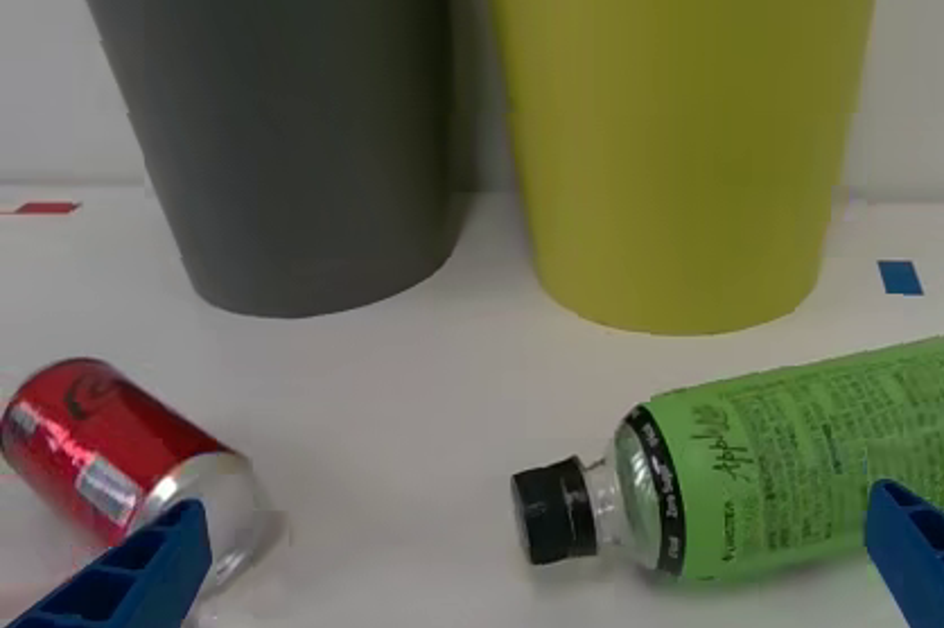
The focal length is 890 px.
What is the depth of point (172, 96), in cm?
41.7
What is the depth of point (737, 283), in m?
0.424
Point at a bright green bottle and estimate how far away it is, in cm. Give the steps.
Location: (848, 446)
Edges: (787, 366), (827, 561)
Size in the image = √((827 - 787)² + (561 - 366)²) = 199 px
Actual size ≈ 6.4 cm
Distance from the camera = focal length × actual size / size in the image = 890 × 6.4 / 199 = 28.6 cm
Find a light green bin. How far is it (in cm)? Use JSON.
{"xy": [680, 66], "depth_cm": 36.4}
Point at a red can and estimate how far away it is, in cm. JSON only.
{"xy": [109, 443], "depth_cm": 30.4}
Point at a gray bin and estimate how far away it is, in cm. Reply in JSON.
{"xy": [283, 66], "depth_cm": 40.7}
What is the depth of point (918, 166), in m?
0.559
